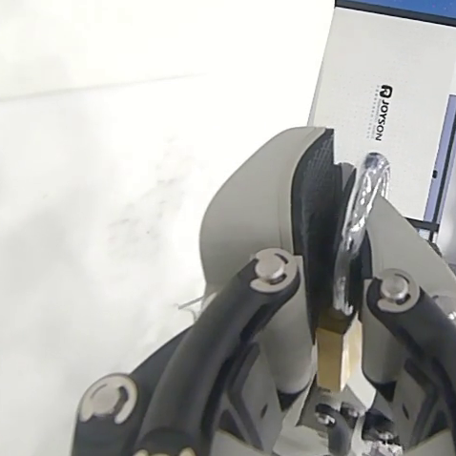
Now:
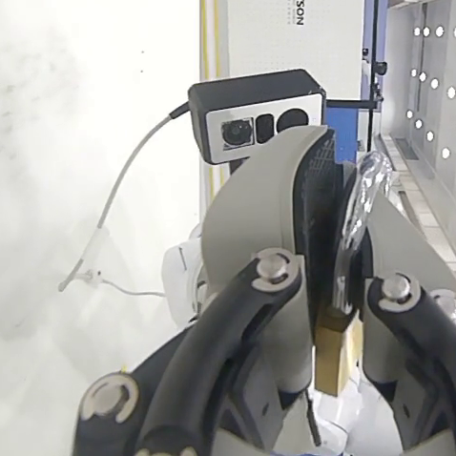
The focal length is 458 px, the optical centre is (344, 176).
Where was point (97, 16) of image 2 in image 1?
[239, 126]
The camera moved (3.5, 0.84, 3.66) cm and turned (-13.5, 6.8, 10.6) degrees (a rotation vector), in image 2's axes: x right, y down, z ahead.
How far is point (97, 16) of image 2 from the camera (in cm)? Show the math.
In image 1: (239, 126)
Lens distortion: too large to triangulate
Depth by eye ≈ 37.3 cm
